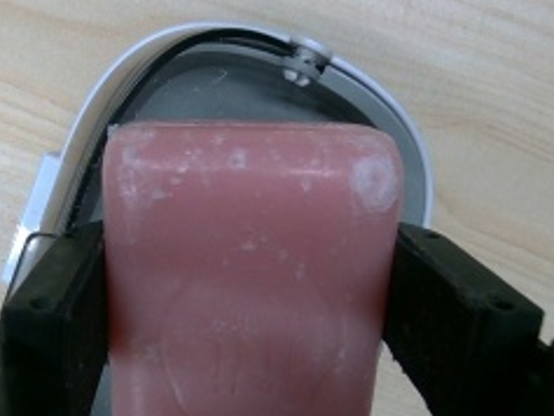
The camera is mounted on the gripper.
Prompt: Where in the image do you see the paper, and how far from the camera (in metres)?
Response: I can't tell, because I don't see any paper.

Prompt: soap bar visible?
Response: yes

